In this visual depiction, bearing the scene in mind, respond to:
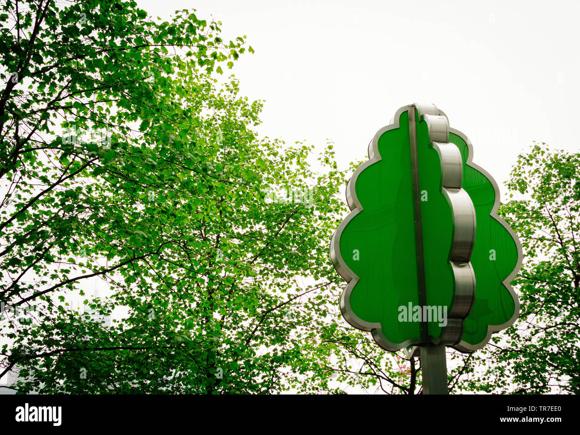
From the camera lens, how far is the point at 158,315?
1056 centimetres

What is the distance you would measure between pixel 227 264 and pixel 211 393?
326 centimetres

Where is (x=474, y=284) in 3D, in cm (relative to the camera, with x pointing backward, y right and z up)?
(-497, 195, -71)

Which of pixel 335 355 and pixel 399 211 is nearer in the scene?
pixel 399 211

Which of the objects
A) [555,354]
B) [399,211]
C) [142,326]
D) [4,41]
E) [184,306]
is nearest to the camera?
[399,211]

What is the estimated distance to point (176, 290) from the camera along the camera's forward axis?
1222 cm

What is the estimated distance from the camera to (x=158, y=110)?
8.68 meters

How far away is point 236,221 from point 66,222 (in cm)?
764

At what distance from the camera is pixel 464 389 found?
15.4m

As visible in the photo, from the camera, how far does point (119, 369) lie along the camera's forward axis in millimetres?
8989

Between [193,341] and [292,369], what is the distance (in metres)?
5.96

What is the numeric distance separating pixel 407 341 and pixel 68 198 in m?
6.00

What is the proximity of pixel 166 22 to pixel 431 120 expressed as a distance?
18.4 feet

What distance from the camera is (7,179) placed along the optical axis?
845 centimetres

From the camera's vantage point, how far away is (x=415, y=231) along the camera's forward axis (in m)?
5.53

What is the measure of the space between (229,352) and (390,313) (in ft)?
16.7

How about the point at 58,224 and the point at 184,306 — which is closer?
the point at 58,224

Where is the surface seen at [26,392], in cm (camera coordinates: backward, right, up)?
(-822, -463, -307)

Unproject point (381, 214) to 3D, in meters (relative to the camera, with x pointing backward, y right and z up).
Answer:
(-5.54, 1.08, 0.03)

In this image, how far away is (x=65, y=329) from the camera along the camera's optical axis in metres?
8.83

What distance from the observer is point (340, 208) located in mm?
16147

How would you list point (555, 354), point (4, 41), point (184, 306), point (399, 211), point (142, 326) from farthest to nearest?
point (555, 354) → point (184, 306) → point (142, 326) → point (4, 41) → point (399, 211)

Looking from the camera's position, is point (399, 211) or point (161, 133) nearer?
point (399, 211)
